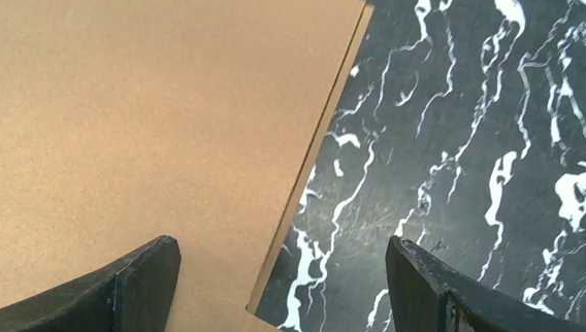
1. Which is closer to the camera if you compare the spot at pixel 92,256 and the spot at pixel 506,125?
the spot at pixel 92,256
2. Which is closer to the camera if you compare the spot at pixel 386,159 and the spot at pixel 464,305?
the spot at pixel 464,305
3. Has the spot at pixel 446,106 got more than 20 cm of space between it and the camera?
yes
4. Tell me the distance from the viewpoint to the spot at pixel 447,40.
about 31.4 cm
5. Looking at this photo, what's the depth of the spot at pixel 480,54?
about 31.4 cm
6. I'd like to know the distance between the spot at pixel 92,256 and the spot at pixel 447,40.
about 26.4 cm
